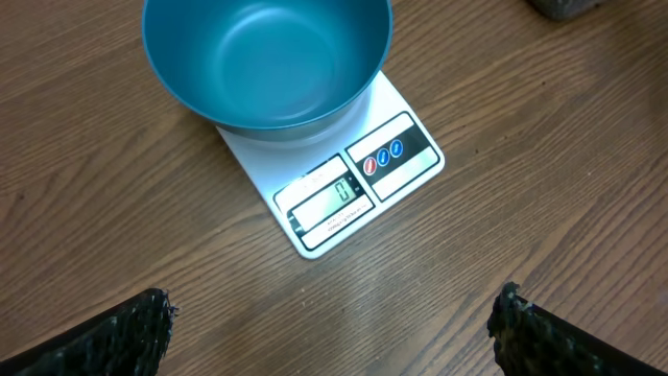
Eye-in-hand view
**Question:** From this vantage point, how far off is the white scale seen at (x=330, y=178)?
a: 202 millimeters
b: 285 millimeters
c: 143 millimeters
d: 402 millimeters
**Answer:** b

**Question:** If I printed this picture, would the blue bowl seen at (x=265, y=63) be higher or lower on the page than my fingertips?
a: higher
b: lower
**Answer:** a

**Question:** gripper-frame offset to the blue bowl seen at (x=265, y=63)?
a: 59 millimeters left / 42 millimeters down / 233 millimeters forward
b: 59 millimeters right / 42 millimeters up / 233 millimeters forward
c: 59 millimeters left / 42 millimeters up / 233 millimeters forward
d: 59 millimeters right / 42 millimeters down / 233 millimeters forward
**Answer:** c

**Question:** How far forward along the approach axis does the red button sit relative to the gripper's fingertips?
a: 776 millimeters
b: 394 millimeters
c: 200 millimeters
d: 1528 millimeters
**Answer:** c

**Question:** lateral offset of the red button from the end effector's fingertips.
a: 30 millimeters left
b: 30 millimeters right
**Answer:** b

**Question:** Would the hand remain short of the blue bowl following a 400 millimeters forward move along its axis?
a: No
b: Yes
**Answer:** a

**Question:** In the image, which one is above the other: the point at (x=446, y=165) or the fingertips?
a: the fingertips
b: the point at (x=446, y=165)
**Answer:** b

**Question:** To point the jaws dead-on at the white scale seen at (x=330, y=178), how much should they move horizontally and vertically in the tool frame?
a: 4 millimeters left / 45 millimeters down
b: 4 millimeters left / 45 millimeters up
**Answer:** a

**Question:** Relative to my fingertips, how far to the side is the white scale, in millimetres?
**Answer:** 4 millimeters left

